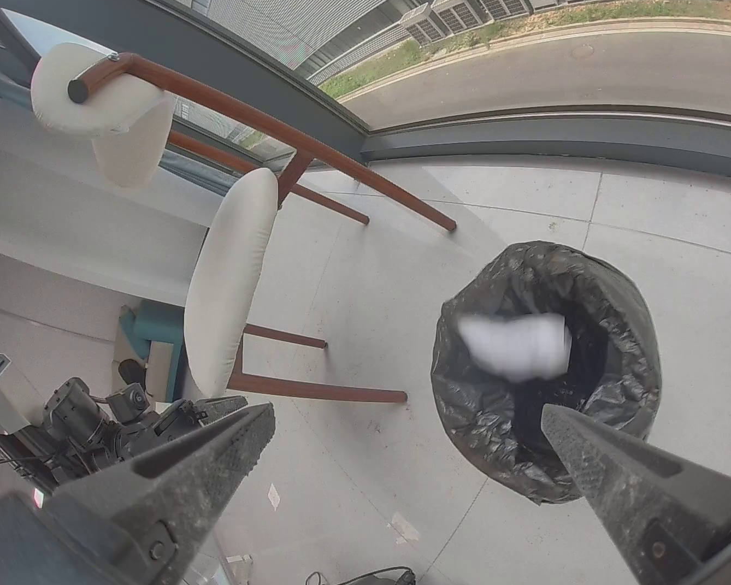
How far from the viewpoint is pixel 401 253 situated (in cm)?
72.3

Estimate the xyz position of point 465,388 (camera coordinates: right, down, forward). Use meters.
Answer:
(0.103, 0.102, 0.281)

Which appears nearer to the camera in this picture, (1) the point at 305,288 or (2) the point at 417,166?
(2) the point at 417,166

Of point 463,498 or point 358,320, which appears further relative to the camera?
point 358,320

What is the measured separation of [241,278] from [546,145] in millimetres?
571

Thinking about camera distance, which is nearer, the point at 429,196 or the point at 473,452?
the point at 473,452

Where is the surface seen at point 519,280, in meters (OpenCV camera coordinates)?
(0.147, -0.010, 0.248)

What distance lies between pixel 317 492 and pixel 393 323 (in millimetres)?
592

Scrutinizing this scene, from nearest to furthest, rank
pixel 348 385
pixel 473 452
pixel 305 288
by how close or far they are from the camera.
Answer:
pixel 473 452 → pixel 348 385 → pixel 305 288

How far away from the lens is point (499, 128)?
50.2 centimetres

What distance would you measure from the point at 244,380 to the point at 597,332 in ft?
1.50

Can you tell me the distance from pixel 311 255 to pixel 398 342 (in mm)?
557

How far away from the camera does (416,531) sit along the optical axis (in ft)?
1.68

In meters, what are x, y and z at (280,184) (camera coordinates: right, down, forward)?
(-0.129, -0.157, 0.402)

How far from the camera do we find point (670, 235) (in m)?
0.28

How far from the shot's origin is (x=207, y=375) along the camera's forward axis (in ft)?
1.23

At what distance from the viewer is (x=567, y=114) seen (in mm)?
375

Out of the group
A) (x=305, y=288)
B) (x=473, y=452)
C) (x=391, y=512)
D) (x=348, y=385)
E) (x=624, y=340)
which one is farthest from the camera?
(x=305, y=288)

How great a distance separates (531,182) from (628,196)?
195 mm

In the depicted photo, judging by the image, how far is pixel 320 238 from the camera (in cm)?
105.2

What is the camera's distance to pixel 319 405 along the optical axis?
85.8 centimetres

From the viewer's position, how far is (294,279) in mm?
1134

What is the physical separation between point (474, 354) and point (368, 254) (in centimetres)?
57.4
